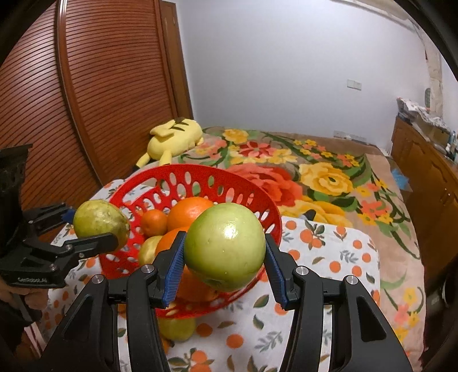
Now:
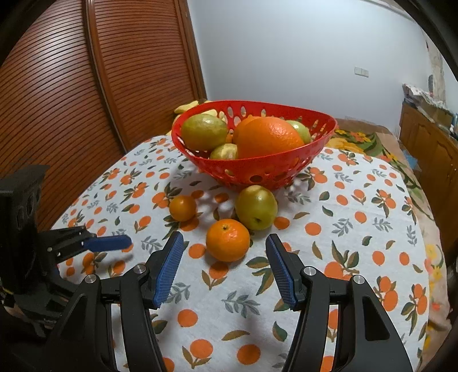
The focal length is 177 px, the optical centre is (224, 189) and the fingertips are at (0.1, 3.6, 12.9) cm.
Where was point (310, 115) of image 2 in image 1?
[262, 197]
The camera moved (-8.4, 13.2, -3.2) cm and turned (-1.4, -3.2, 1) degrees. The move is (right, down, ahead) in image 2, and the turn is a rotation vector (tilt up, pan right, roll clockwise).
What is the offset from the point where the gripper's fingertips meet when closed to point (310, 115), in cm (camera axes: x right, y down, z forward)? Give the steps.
Same point in image 1: (262, 197)
Lens distortion: too large to triangulate
Depth by eye ≈ 25.8 cm
Right of the camera ≈ 14.9 cm
Down from the camera ≈ -12.7 cm
Offset = (right, down, depth) - fingertips = (14.9, -12.7, 25.8) - (0.1, 3.6, 12.9) = (14.8, -16.3, 12.9) cm
Is that point where the fingertips would close? no
